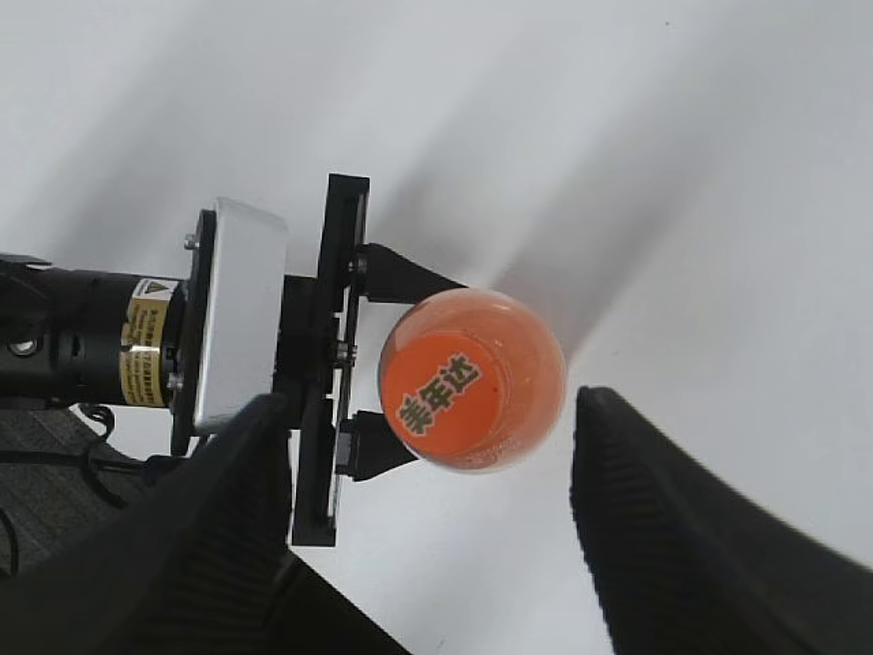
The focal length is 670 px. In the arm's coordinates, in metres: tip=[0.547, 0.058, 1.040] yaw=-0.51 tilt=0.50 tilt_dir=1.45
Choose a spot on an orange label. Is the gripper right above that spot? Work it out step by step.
Orange label: at (444, 381)
Spot straight below the gripper: (464, 413)
Error right in the image ≈ -0.005 m
Error up in the image ≈ 0.007 m
Image right, in the arm's axes = (cos(yaw), sin(yaw)) = (cos(-0.51), sin(-0.51)) = (0.873, -0.488)
Image up, in the arm's axes = (-sin(yaw), cos(yaw)) = (0.488, 0.873)
Move = error right × image right + error up × image up = -0.005 × (0.873, -0.488) + 0.007 × (0.488, 0.873) = (-0.001, 0.009) m
Goal = tip + move = (0.547, 0.058) + (-0.001, 0.009) = (0.546, 0.067) m
Length of the move = √((-0.001)² + 0.009²) = 0.009 m
Lined up (within 0.02 m)? 0.009 < 0.02, so yes
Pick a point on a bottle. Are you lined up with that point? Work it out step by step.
Bottle: at (471, 365)
Spot straight below the gripper: (464, 413)
Error right in the image ≈ 0.002 m
Error up in the image ≈ 0.011 m
Image right, in the arm's axes = (cos(yaw), sin(yaw)) = (cos(-0.51), sin(-0.51)) = (0.873, -0.488)
Image up, in the arm's axes = (-sin(yaw), cos(yaw)) = (0.488, 0.873)
Move = error right × image right + error up × image up = 0.002 × (0.873, -0.488) + 0.011 × (0.488, 0.873) = (0.007, 0.009) m
Goal = tip + move = (0.547, 0.058) + (0.007, 0.009) = (0.554, 0.067) m
Length of the move = √(0.007² + 0.009²) = 0.011 m
Lined up (within 0.02 m)? 0.011 < 0.02, so yes
